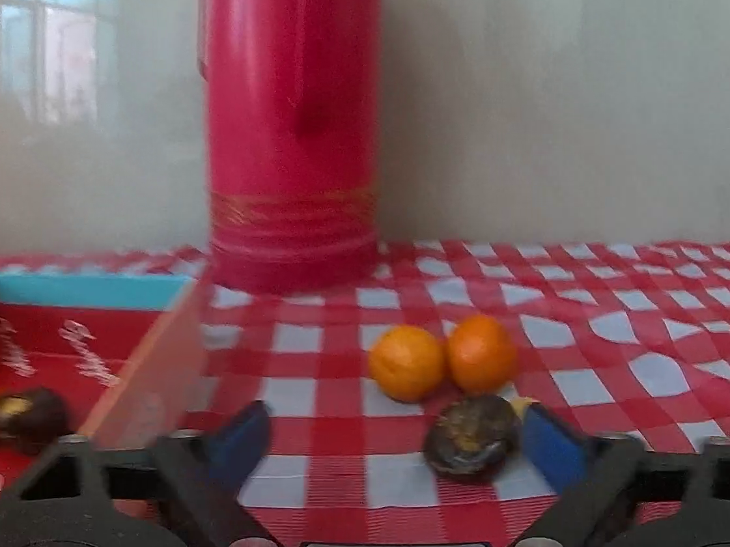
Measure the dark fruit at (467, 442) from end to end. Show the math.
Actual size: about 3.9 cm
Opposite edges: (442, 475), (503, 398)
Size in pixels = sqrt((503 - 442)^2 + (475 - 398)^2) = 98 px
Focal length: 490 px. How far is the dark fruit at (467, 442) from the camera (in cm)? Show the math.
Depth = focal length * actual size / size in pixels = 490 * 3.9 / 98 = 19.5 cm
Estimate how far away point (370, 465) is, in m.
0.191
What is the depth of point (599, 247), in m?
0.464
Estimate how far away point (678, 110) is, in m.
0.449
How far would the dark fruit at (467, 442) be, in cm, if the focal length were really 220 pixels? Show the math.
Depth = focal length * actual size / size in pixels = 220 * 3.9 / 98 = 8.8 cm
